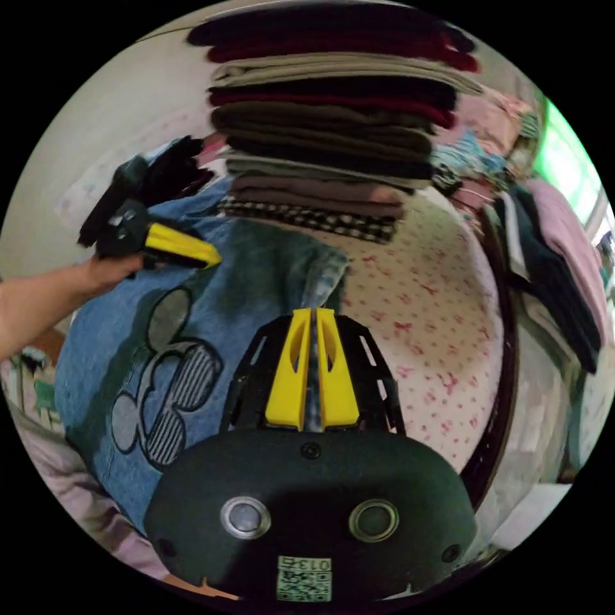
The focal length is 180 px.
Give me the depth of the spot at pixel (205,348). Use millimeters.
218 millimeters

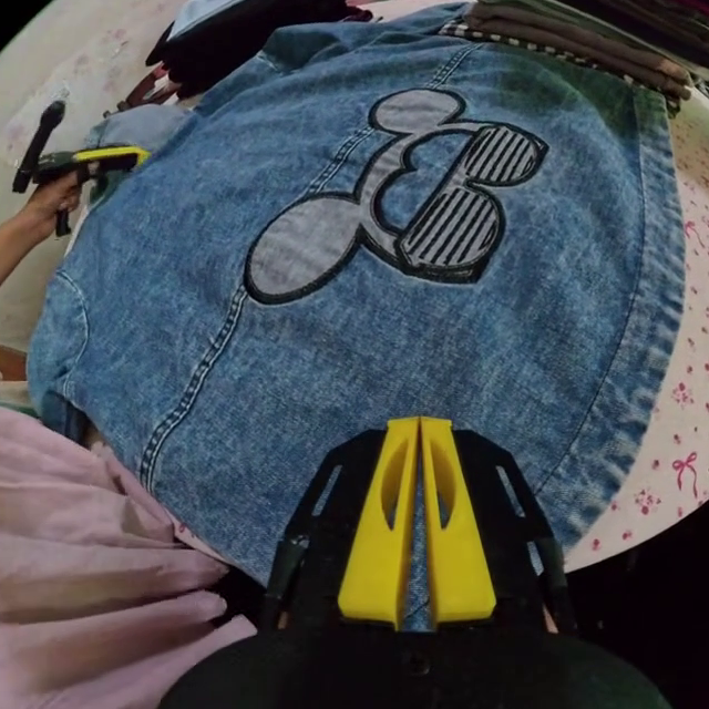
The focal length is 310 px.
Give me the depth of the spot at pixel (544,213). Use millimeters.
206 millimeters

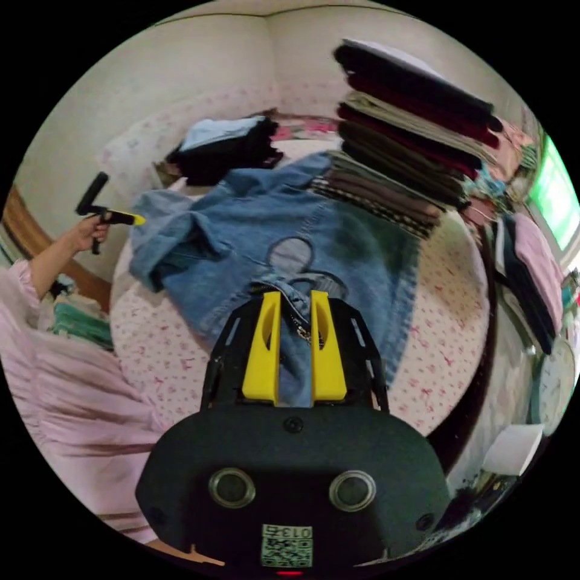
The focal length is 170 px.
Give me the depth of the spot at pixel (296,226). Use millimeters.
398 millimeters

